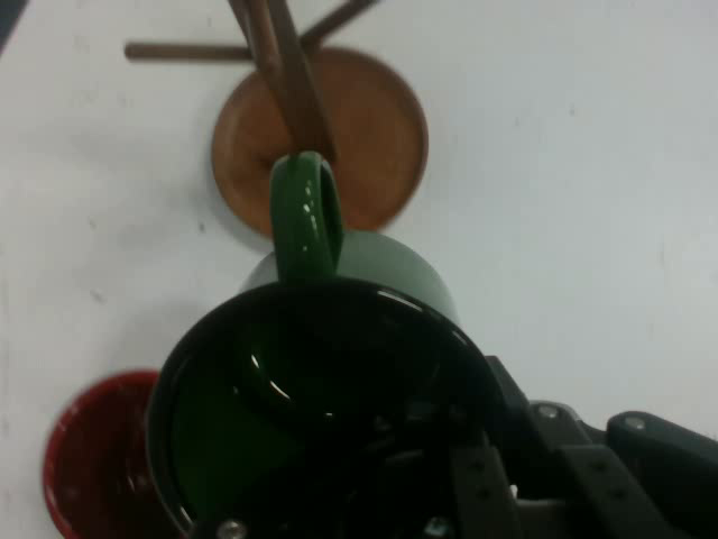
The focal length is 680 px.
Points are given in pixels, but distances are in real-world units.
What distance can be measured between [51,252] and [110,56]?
15.4cm

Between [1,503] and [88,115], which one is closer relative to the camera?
[1,503]

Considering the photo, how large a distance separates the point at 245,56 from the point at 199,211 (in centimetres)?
16.4

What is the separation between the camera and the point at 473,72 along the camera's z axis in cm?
49.2

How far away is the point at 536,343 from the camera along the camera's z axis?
444 millimetres

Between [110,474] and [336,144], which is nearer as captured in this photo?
[110,474]

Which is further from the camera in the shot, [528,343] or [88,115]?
[88,115]

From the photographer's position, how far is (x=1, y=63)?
0.52m

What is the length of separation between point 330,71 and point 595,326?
25.5cm

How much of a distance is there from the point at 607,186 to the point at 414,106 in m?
0.14

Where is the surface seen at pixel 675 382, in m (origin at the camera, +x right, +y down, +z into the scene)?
(0.200, 0.072, 0.432)

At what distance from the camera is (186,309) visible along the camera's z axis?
466 mm

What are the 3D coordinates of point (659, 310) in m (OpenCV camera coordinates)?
(0.194, 0.027, 0.443)

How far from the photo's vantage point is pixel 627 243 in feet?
1.49

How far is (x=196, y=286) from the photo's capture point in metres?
0.47

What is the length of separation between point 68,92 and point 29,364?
202mm

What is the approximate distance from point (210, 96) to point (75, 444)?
259mm

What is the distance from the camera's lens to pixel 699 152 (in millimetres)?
466

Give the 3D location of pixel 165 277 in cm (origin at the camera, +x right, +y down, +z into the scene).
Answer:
(-13.5, 0.6, 47.2)

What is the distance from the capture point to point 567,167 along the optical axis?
47.0 cm

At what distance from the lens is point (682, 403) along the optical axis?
1.408ft
